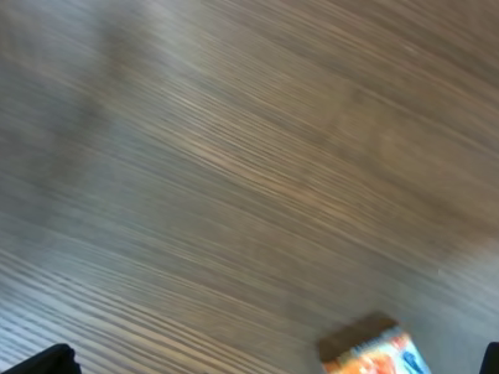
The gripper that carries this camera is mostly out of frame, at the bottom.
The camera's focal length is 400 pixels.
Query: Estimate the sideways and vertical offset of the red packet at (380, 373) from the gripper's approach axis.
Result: It's 7.7 centimetres right and 16.5 centimetres down.
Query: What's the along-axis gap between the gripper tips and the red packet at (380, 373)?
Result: About 15.4 centimetres along the axis.
